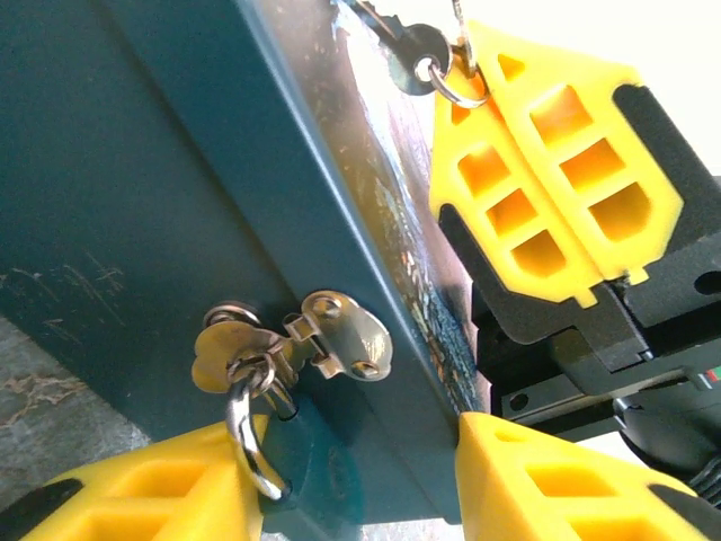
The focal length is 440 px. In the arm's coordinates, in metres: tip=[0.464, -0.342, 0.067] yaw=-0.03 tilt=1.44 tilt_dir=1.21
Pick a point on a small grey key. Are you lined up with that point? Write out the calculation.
Small grey key: at (415, 56)
Going straight down, the gripper lands at: (360, 435)
Error right in the picture ~ -0.046 m (measured parallel to the ground, though from here the point appears right of the landing spot)
Error up in the picture ~ 0.058 m
Picture right, in the arm's axes = (cos(yaw), sin(yaw)) = (cos(-0.03), sin(-0.03)) = (1.000, -0.030)
Picture up, in the arm's axes = (-sin(yaw), cos(yaw)) = (0.030, 1.000)
Move = error right * picture right + error up * picture up = -0.046 * (1.000, -0.030) + 0.058 * (0.030, 1.000) = (-0.044, 0.059) m
Target = tip + move = (0.464, -0.342) + (-0.044, 0.059) = (0.420, -0.283) m
Distance to move = sqrt((-0.044)**2 + 0.059**2) = 0.074 m
Lined up (within 0.02 m)? 0.074 >= 0.02, so no
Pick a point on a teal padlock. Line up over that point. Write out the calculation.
Teal padlock: at (321, 485)
Going straight down, the gripper lands at: (360, 435)
Error right in the picture ~ -0.004 m
Error up in the picture ~ -0.011 m
Picture right, in the arm's axes = (cos(yaw), sin(yaw)) = (cos(-0.03), sin(-0.03)) = (1.000, -0.030)
Picture up, in the arm's axes = (-sin(yaw), cos(yaw)) = (0.030, 1.000)
Move = error right * picture right + error up * picture up = -0.004 * (1.000, -0.030) + (-0.011) * (0.030, 1.000) = (-0.004, -0.011) m
Target = tip + move = (0.464, -0.342) + (-0.004, -0.011) = (0.460, -0.353) m
Distance to move = sqrt((-0.004)**2 + (-0.011)**2) = 0.012 m
Lined up to begin with (within 0.02 m)? 0.012 < 0.02, so yes
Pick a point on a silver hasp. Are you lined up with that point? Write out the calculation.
Silver hasp: at (339, 338)
Going straight down, the gripper lands at: (360, 435)
Error right in the picture ~ -0.029 m
Error up in the picture ~ 0.002 m
Picture right, in the arm's axes = (cos(yaw), sin(yaw)) = (cos(-0.03), sin(-0.03)) = (1.000, -0.030)
Picture up, in the arm's axes = (-sin(yaw), cos(yaw)) = (0.030, 1.000)
Move = error right * picture right + error up * picture up = -0.029 * (1.000, -0.030) + 0.002 * (0.030, 1.000) = (-0.029, 0.003) m
Target = tip + move = (0.464, -0.342) + (-0.029, 0.003) = (0.435, -0.339) m
Distance to move = sqrt((-0.029)**2 + 0.003**2) = 0.029 m
Lined up (within 0.02 m)? 0.029 >= 0.02, so no
